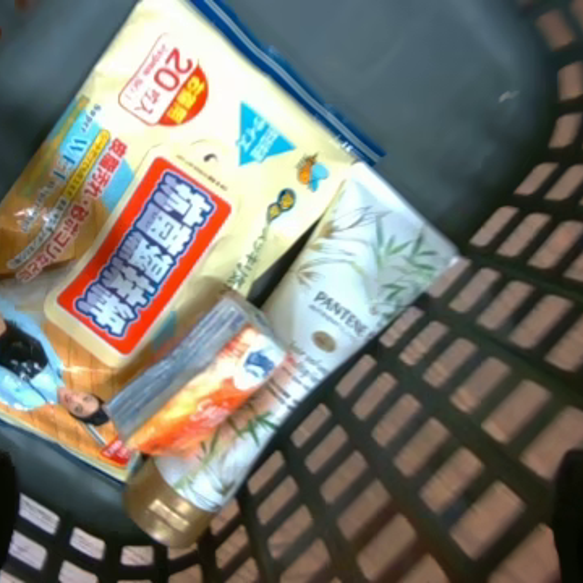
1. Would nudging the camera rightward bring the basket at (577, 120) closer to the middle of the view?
Yes
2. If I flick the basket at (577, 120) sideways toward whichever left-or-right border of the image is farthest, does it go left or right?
Left
